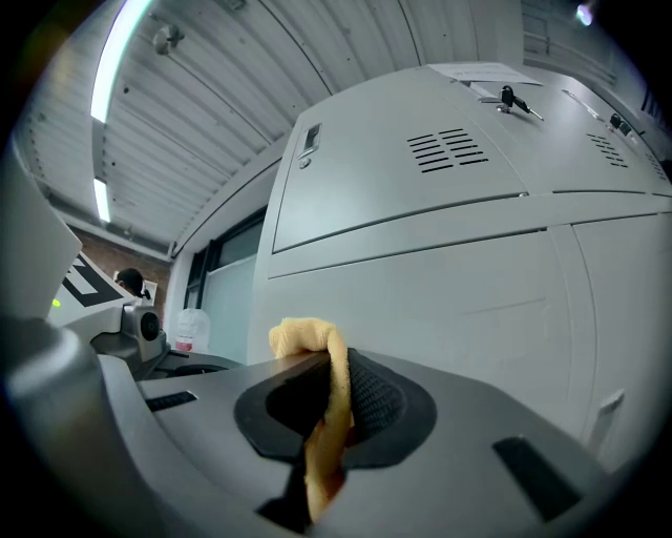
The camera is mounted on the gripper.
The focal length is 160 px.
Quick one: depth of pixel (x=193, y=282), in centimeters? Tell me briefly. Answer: 241 centimetres.
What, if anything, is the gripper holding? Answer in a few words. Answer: A yellow cloth
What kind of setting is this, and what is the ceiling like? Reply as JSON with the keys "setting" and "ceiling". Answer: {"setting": "indoor room", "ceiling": "white and ridged, with strip lights"}
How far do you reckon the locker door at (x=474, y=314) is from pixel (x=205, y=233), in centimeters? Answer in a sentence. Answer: I get 329 centimetres.
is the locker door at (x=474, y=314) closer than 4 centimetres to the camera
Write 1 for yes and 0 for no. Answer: 0
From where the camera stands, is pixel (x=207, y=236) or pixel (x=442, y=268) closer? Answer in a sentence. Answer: That would be pixel (x=442, y=268).
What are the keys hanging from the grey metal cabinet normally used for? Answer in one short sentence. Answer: They are used to lock and unlock the cabinet doors.
